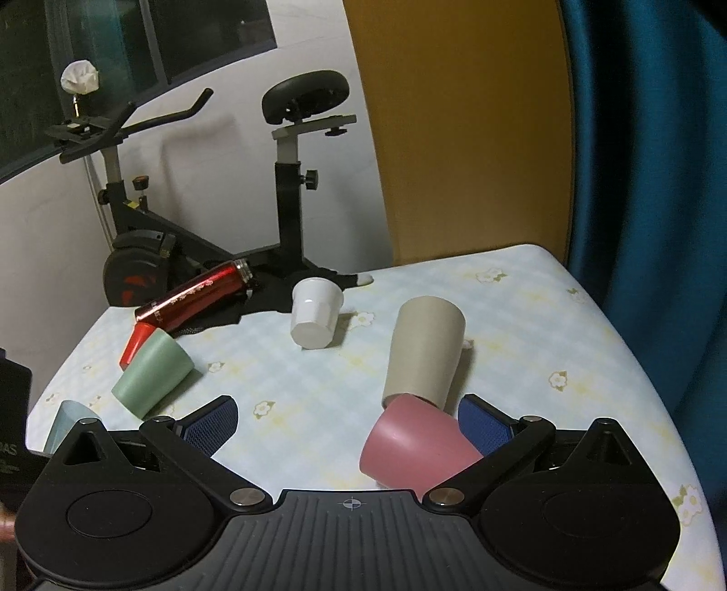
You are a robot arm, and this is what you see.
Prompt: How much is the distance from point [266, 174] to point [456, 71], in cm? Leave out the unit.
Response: 83.6

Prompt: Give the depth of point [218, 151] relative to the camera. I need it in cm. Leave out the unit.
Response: 100.6

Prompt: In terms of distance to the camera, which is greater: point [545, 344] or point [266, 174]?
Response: point [266, 174]

